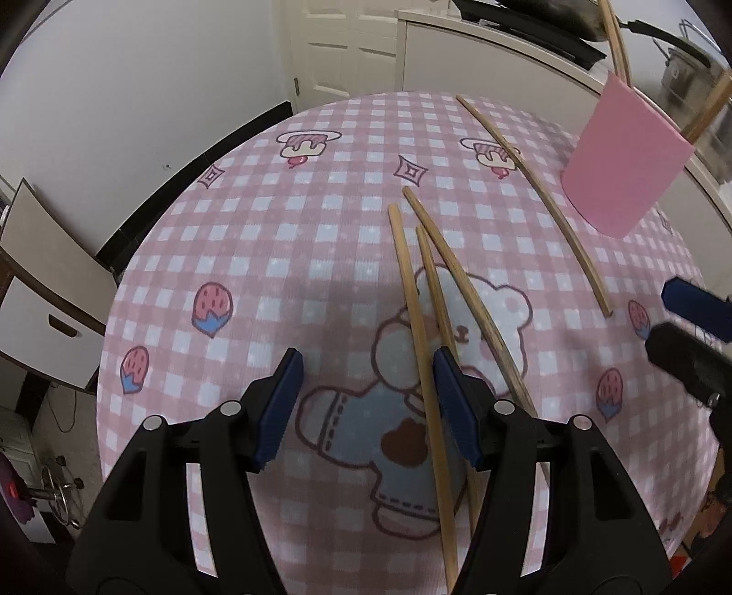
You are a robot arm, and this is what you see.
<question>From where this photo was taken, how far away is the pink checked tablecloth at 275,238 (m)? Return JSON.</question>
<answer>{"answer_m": 0.156}</answer>
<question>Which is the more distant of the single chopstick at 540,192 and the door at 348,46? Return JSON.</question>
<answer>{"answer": "door"}</answer>
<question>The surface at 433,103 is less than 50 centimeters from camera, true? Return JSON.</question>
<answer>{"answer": true}</answer>
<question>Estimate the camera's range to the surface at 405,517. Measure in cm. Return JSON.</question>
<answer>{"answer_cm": 8.9}</answer>
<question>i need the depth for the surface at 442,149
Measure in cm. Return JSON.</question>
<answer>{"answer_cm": 19.7}</answer>
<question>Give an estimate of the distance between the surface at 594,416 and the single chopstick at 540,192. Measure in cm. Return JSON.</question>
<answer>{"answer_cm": 15.9}</answer>
